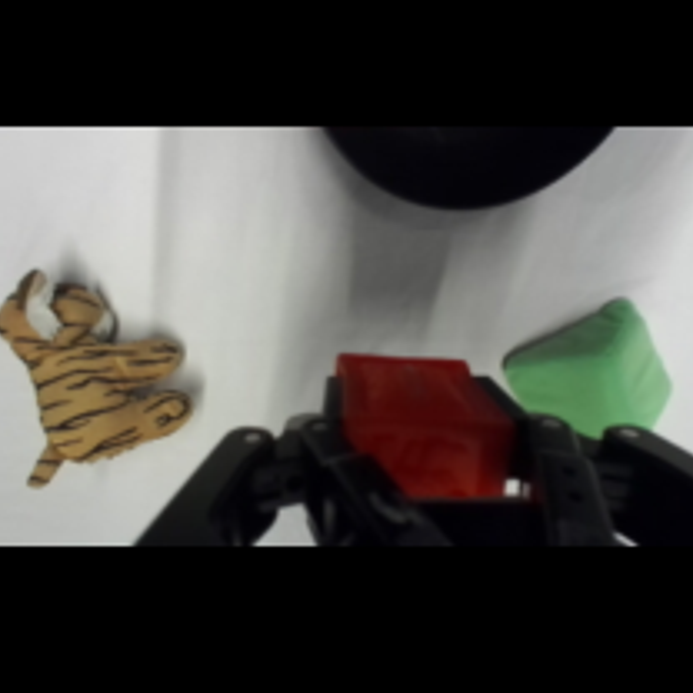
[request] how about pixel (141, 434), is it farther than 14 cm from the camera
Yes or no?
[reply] Yes.
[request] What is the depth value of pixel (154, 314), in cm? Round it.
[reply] ~31 cm.
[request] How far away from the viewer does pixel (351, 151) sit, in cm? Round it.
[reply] ~21 cm.
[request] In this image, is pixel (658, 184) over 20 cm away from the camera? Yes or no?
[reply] Yes.
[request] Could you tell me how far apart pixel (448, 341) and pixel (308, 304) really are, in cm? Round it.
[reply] ~11 cm.
